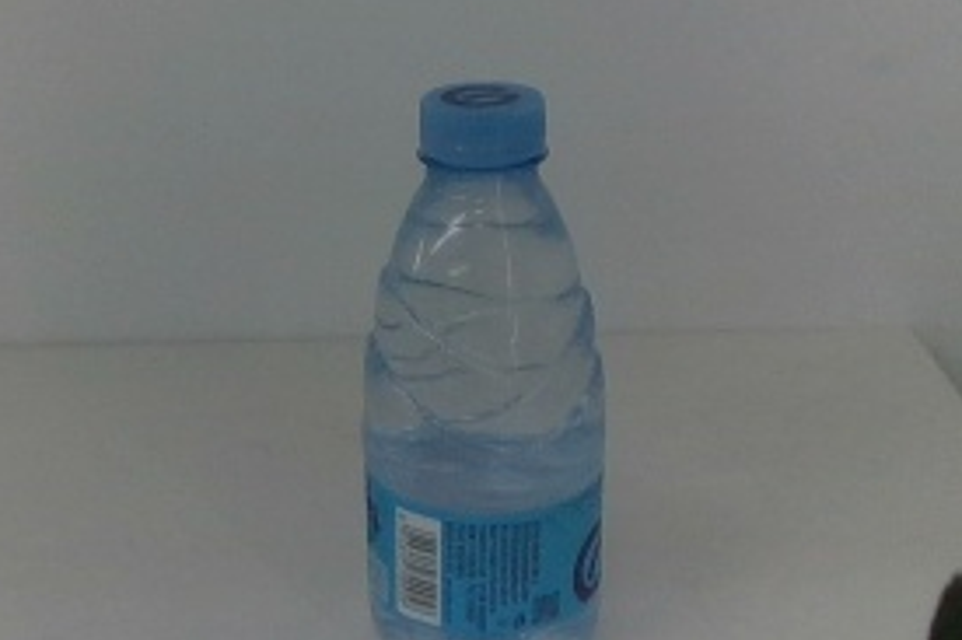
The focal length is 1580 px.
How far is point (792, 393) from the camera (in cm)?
59.2
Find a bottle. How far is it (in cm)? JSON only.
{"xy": [481, 400], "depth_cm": 39.5}
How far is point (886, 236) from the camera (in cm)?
62.0
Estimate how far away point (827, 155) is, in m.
0.61
